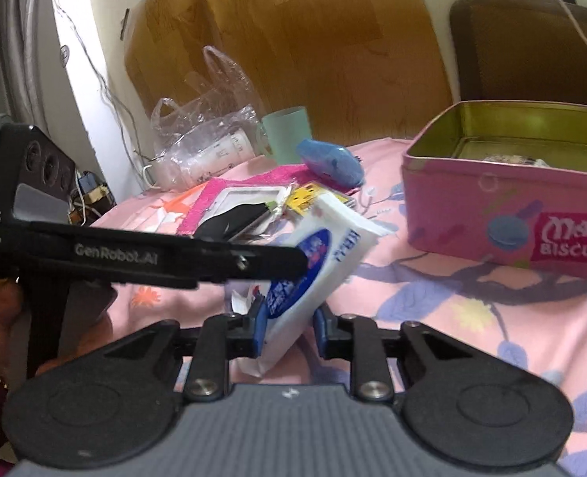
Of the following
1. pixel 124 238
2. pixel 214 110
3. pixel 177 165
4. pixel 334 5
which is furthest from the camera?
pixel 214 110

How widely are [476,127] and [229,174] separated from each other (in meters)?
0.433

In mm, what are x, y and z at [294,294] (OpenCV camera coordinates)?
(1, 25, 128)

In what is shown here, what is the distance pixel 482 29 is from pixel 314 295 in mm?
484

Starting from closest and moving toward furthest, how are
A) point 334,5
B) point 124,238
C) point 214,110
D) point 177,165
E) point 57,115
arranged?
1. point 124,238
2. point 334,5
3. point 177,165
4. point 214,110
5. point 57,115

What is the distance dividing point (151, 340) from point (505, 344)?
0.159 m

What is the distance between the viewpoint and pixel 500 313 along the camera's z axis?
0.425 ft

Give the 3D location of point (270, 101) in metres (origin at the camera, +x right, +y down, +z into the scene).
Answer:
(-0.047, -0.283, 0.554)

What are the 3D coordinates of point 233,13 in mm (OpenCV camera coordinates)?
(-120, -460, 457)

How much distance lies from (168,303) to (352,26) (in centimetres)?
49.2

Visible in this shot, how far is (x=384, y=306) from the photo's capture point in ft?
0.549

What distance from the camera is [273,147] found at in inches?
19.77

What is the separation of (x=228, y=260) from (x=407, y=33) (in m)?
0.469

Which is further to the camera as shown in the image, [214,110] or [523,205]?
[214,110]

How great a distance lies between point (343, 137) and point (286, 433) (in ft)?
1.813

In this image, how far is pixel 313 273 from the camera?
0.127m

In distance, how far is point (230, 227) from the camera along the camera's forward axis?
0.938 ft

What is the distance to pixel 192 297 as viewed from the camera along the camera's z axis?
9.06 inches

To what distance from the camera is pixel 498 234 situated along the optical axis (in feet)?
0.495

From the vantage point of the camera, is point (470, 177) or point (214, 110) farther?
point (214, 110)

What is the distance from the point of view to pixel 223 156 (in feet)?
1.838

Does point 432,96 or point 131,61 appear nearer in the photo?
point 432,96

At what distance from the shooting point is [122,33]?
1.944ft
